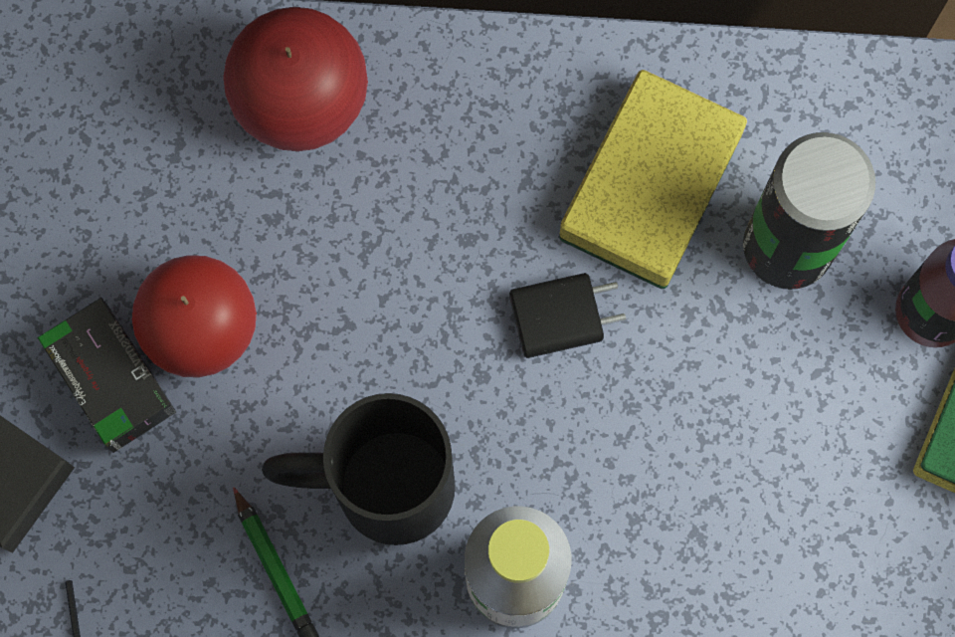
The 3D distance between the surface at <675, 14> and the surface at <354, 475> comes to 32.4 inches.
The 3D distance between the can at <808, 209> and the box at <106, 375> comes to 15.7 inches.
The 3D distance between the surface at <369, 504> and the surface at <833, 258> comes to 11.6 inches.
